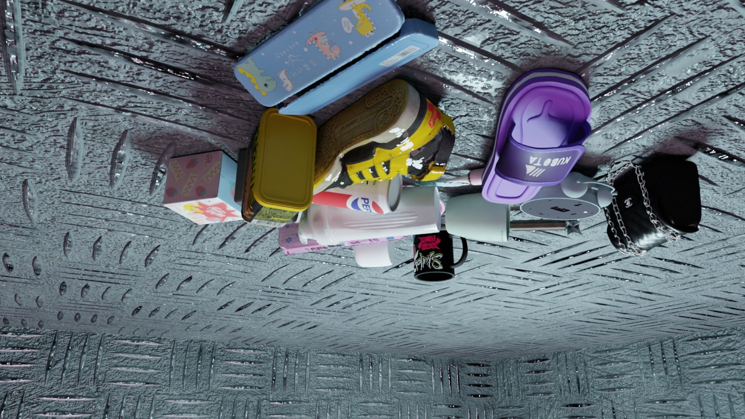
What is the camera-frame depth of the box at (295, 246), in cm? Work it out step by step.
Edges: (283, 252), (406, 236)
True size across the line of sight ≈ 22.0 cm
Size in the image = √((406 − 283)² + (252 − 236)²) = 124 px
Focal length ≈ 530 px
Depth = focal length × true size ÷ size in the image = 530 × 22.0 ÷ 124 = 94.0 cm
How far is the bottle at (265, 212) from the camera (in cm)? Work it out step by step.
Edges: (239, 151), (292, 222)
True size across the line of sight ≈ 14.0 cm
Size in the image = √((292 − 239)² + (222 − 151)²) = 89 px
Depth = focal length × true size ÷ size in the image = 530 × 14.0 ÷ 89 = 83.4 cm
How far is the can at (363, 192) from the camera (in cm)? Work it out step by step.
Edges: (312, 202), (402, 184)
True size across the line of sight ≈ 13.4 cm
Size in the image = √((402 − 312)² + (202 − 184)²) = 92 px
Depth = focal length × true size ÷ size in the image = 530 × 13.4 ÷ 92 = 77.2 cm
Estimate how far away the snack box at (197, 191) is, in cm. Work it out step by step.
Edges: (163, 204), (240, 205)
True size across the line of sight ≈ 11.7 cm
Size in the image = √((240 − 163)² + (205 − 204)²) = 77 px
Depth = focal length × true size ÷ size in the image = 530 × 11.7 ÷ 77 = 80.5 cm
